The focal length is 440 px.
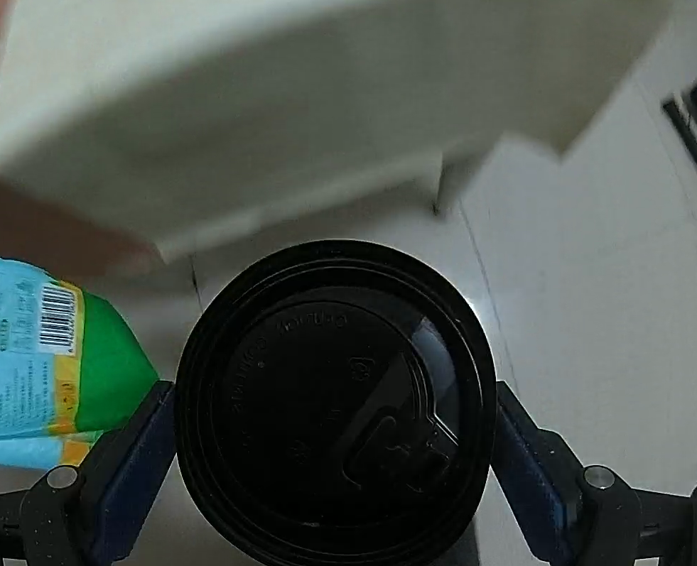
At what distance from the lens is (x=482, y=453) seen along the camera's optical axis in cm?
9.7

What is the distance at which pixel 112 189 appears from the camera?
28.3 centimetres

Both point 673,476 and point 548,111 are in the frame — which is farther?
point 673,476

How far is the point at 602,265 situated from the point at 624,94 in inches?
18.09

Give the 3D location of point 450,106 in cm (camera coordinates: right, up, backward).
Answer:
(8.0, 13.6, -31.4)

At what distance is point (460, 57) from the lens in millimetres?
251

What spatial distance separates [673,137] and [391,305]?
1173 millimetres

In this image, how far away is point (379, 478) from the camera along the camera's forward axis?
0.097 meters

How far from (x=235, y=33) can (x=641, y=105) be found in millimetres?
1105

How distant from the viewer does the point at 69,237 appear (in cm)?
32.6

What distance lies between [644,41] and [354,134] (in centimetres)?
25.1

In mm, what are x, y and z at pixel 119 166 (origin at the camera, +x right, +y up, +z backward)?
(-153, 78, -259)

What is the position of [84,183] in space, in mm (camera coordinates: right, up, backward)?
(-184, 69, -261)

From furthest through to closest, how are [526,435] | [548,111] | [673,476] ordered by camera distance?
[673,476]
[548,111]
[526,435]

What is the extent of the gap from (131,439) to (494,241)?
2.826 feet

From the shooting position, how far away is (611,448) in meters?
0.789

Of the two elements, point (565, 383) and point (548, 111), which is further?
point (565, 383)

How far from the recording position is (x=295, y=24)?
190 mm

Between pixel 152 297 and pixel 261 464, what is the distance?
92.5 cm

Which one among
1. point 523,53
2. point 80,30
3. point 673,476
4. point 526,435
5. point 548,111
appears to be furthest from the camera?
point 673,476

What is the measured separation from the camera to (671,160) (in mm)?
845

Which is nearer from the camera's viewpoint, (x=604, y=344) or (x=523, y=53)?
(x=523, y=53)

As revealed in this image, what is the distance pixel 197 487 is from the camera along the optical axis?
94mm
